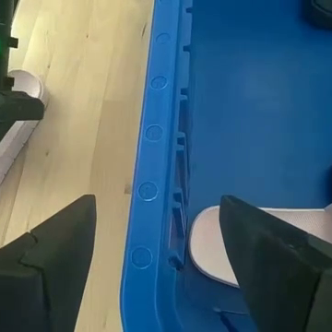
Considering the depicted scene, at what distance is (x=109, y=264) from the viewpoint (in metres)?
0.332

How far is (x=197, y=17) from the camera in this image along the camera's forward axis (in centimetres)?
42.5

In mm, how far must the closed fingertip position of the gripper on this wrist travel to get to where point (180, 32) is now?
125

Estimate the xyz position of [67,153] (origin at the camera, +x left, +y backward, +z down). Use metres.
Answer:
(0.133, -0.386, -0.017)

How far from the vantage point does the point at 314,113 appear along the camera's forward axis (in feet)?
1.210

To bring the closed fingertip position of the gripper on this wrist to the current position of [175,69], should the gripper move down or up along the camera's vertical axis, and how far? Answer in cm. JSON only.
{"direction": "up", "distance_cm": 7.4}

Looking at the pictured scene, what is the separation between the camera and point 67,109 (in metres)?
0.409

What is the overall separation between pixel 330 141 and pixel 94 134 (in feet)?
0.931

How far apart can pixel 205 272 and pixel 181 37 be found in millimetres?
220

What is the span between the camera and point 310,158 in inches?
13.76

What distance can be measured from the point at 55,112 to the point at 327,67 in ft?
1.177

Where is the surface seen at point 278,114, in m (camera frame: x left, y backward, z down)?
(-0.131, -0.370, -0.061)

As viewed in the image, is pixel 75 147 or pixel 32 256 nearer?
pixel 32 256

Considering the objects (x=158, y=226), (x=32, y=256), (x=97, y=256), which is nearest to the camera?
(x=32, y=256)

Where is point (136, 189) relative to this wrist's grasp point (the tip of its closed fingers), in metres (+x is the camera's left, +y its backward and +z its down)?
(0.012, -0.038, -0.006)

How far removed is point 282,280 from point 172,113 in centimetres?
11.1

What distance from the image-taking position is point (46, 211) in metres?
0.361

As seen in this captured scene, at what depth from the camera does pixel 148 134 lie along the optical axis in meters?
0.158

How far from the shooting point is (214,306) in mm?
303

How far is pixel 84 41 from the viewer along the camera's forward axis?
1.465 ft

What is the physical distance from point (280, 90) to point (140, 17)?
0.236 metres

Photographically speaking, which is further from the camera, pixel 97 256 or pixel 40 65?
pixel 40 65

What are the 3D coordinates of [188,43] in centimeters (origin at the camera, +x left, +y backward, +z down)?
(-1.3, -18.6, -7.6)

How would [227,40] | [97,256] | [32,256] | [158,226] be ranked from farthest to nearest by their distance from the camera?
[227,40] → [97,256] → [158,226] → [32,256]

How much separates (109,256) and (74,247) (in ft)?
0.897

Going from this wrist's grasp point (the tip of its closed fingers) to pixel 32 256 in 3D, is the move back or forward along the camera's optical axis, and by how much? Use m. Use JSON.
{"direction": "back", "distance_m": 0.049}
